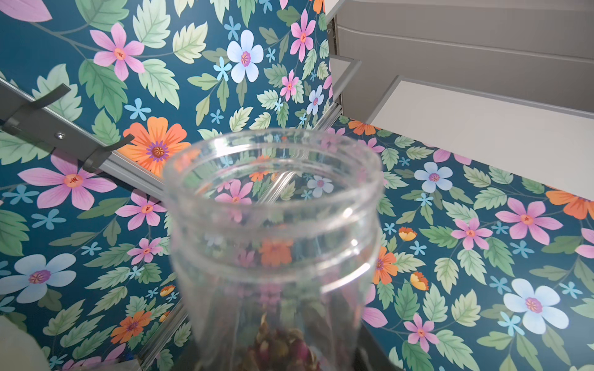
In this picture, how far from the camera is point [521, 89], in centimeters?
128.3
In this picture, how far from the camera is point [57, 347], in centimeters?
40.4
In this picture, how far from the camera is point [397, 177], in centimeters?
60.6
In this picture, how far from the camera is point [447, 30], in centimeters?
131.9
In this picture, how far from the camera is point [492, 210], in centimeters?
50.2
